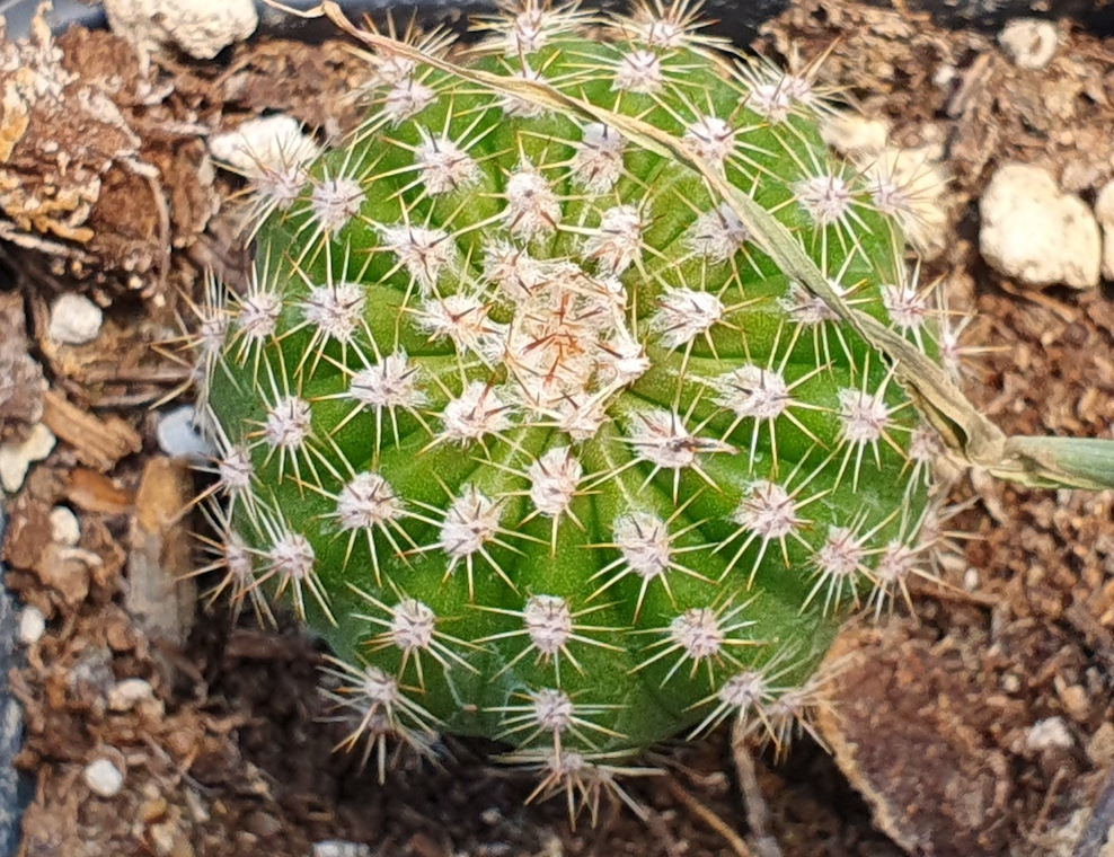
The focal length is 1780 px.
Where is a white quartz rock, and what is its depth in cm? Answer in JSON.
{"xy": [1037, 230], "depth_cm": 13.7}
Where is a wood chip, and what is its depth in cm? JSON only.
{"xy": [161, 553], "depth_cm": 13.4}
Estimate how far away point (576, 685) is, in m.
0.110
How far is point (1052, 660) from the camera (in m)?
0.134
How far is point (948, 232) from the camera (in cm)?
14.0
